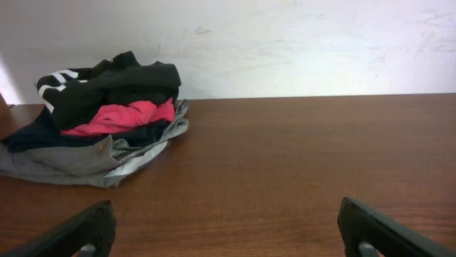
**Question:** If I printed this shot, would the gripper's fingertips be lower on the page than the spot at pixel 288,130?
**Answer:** yes

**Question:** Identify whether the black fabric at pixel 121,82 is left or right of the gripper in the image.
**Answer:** left

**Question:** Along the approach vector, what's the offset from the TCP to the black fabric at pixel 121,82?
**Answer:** roughly 0.296 meters

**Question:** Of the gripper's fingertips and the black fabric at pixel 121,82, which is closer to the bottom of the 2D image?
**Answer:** the gripper's fingertips

